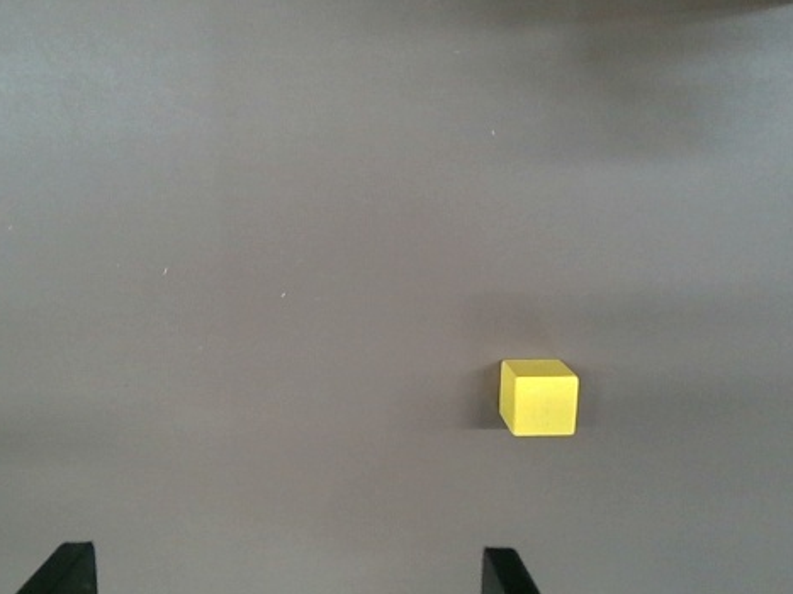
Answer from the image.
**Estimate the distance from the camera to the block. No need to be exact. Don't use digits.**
fifty-one centimetres

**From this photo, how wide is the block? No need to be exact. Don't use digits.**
six centimetres

